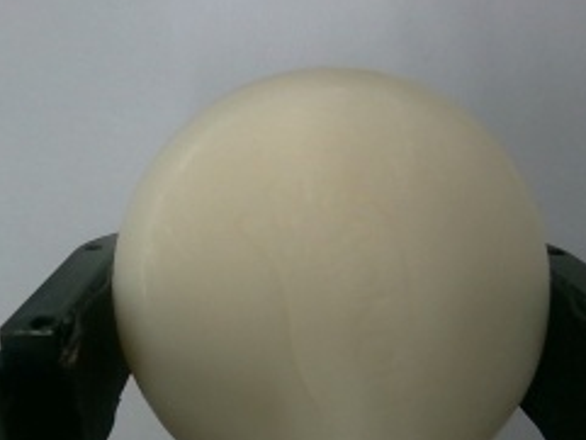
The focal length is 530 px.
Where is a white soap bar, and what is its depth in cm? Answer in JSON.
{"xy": [331, 285], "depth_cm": 6.0}
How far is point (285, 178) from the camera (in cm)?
6.1
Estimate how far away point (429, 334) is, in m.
0.061
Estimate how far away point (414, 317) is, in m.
0.061
